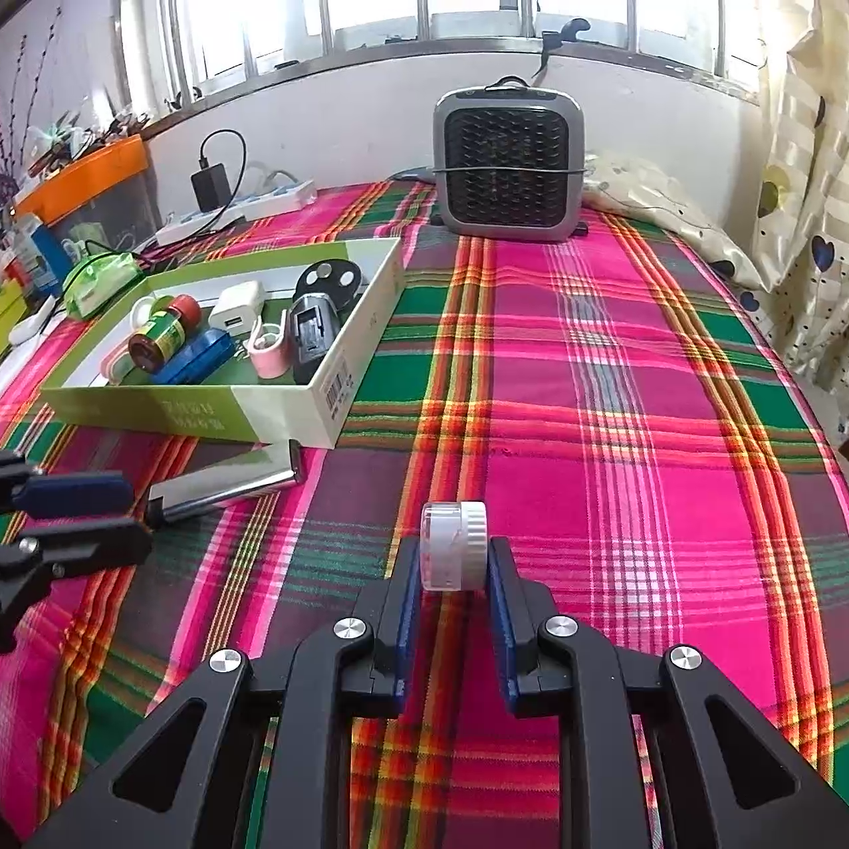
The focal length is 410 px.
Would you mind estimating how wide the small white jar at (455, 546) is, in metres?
Roughly 0.02 metres.

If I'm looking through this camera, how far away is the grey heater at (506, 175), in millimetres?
I'd say 259 millimetres.

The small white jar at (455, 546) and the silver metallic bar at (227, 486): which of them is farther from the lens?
It would be the silver metallic bar.

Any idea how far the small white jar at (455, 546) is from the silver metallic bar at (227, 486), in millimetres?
About 103 millimetres.

